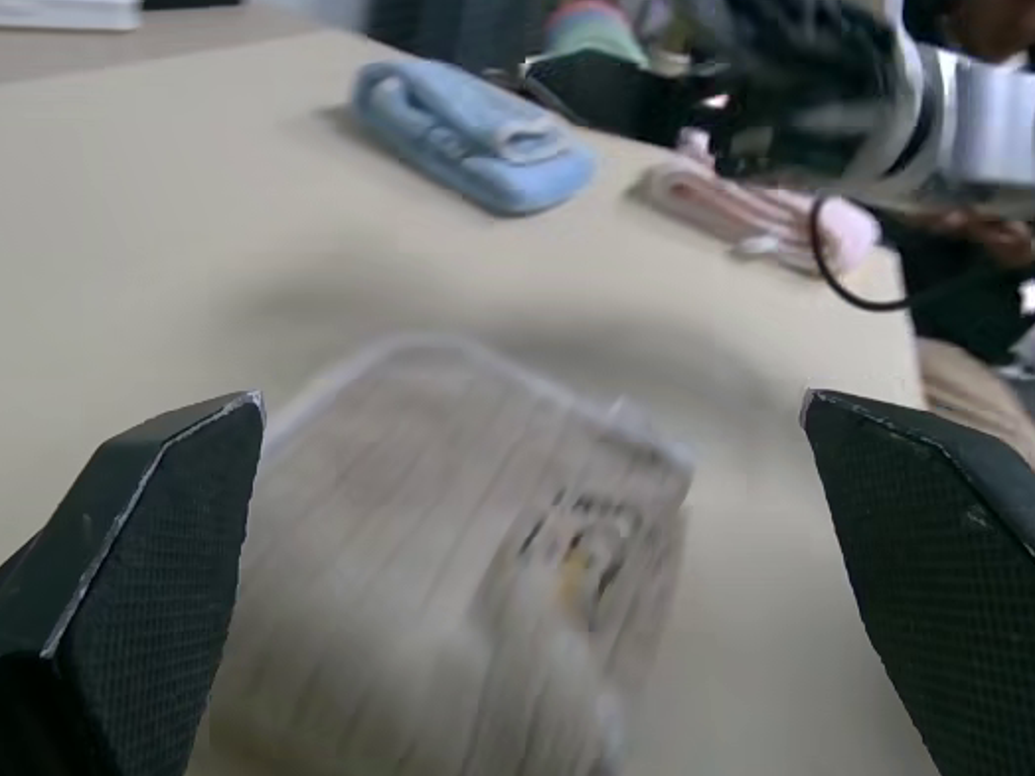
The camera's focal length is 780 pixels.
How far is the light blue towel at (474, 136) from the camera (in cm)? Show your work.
Actual size ≈ 17.7 cm
Edge pixels: (362, 72), (573, 193)
Apparent size = √((573 - 362)² + (193 - 72)²) = 243 px
Depth = focal length · actual size / apparent size = 780 · 17.7 / 243 = 56.8 cm
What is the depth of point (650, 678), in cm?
23.8
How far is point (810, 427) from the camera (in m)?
0.099
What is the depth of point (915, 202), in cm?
31.7
